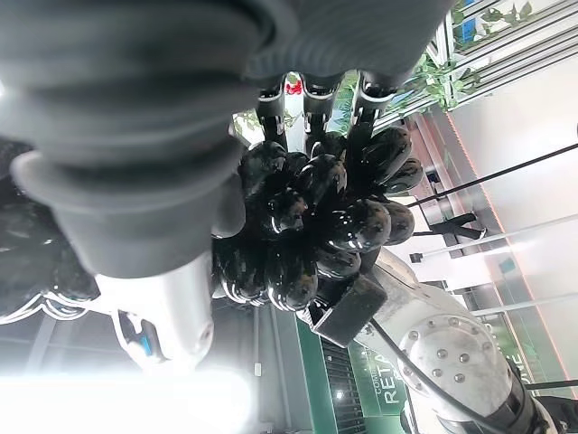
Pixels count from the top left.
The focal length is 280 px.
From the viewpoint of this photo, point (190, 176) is 60 mm away.
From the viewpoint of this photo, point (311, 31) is 62 mm away.
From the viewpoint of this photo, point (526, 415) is 220 mm away.
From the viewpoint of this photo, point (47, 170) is 56 mm away.
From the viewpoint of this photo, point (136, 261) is 71 mm away.
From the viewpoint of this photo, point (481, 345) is 208 mm away.
